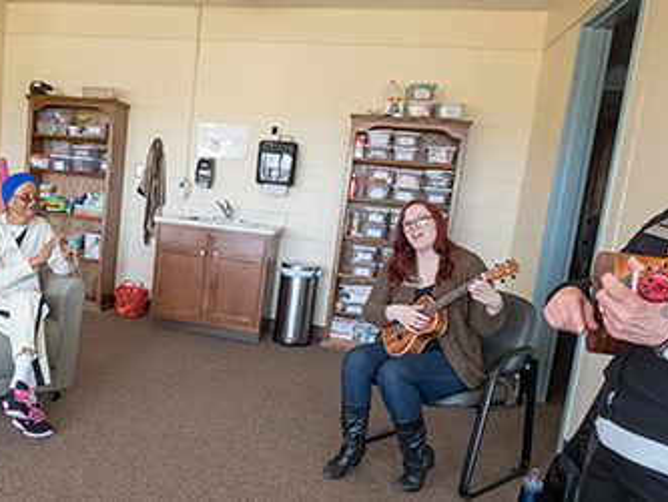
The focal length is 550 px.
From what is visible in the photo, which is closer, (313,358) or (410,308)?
(410,308)

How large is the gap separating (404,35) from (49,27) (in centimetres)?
298

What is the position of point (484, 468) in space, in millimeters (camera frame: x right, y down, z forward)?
(657, 967, 2533)

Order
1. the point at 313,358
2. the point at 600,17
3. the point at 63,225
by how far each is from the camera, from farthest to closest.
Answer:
the point at 63,225 → the point at 313,358 → the point at 600,17

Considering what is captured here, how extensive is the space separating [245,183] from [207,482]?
9.29ft

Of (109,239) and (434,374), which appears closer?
(434,374)

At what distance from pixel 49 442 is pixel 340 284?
2.52 metres

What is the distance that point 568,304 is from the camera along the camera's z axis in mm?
958

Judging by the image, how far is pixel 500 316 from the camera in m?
2.27

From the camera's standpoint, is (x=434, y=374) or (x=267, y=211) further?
(x=267, y=211)

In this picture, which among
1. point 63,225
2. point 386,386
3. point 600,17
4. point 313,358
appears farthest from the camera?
point 63,225

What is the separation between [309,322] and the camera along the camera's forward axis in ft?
13.8

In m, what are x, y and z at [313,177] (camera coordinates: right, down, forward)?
(-0.18, -0.59, 4.47)

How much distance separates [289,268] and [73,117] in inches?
89.9

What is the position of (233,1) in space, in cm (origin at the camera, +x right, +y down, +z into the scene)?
(-79, -195, 428)

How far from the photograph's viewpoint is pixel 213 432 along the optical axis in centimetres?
256

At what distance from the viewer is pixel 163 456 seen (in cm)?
227

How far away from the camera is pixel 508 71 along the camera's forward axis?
4226 mm

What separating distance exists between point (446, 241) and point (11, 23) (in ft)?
14.3

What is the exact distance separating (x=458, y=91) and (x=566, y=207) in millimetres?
1375

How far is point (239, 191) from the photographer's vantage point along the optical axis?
455 cm

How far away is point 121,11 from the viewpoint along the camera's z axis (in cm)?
446

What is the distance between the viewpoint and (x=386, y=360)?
92.0 inches
